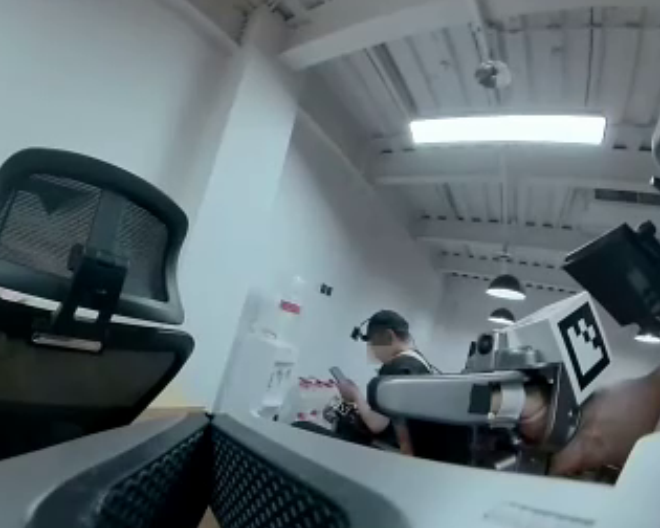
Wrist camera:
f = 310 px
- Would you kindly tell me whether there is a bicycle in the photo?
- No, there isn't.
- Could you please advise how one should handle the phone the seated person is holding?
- Grip it gently by its edges and avoid pressing on the screen.
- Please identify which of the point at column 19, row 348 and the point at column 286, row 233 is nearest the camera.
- the point at column 19, row 348
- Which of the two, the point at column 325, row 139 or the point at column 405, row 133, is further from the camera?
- the point at column 405, row 133
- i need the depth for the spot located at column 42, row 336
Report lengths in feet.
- around 0.8ft
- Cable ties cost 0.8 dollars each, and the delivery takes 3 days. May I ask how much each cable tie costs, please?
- 0.8 dollars each.
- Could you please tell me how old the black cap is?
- Sorry, I can't tell from the photo.
